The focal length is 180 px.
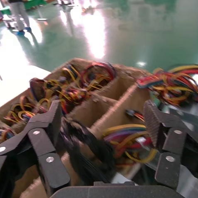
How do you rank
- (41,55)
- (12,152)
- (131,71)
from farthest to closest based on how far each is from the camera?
(41,55), (131,71), (12,152)

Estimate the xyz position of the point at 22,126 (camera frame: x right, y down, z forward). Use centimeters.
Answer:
(-17.0, 6.2, 39.5)

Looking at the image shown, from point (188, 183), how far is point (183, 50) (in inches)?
96.45

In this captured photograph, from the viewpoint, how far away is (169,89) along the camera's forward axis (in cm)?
33.8

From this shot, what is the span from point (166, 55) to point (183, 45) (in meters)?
0.341

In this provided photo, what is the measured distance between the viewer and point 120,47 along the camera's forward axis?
2909mm

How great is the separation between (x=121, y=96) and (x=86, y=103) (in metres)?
0.109

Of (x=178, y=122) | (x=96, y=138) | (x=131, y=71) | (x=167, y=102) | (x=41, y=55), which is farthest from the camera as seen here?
(x=41, y=55)

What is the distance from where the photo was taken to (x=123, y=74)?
1.499 feet

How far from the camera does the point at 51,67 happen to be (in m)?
2.792

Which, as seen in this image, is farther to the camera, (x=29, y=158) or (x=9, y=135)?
(x=9, y=135)

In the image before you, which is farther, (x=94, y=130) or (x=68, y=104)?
(x=68, y=104)

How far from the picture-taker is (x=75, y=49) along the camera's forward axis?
313.5 cm

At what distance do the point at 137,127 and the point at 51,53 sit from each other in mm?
3122

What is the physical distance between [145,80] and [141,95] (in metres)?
0.046

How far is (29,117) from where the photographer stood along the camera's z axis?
1.159 feet

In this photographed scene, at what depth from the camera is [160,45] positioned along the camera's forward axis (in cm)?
268.6

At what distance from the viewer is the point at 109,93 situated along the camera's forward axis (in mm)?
447

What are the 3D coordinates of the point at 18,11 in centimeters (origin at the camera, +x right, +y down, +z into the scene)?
(-190.2, -207.9, 421.9)

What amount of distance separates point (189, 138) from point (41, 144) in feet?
0.279

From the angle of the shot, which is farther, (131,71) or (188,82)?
(131,71)

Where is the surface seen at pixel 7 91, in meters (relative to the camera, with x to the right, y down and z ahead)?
(-0.522, -0.044, 1.011)

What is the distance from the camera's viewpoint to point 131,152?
1.147 feet
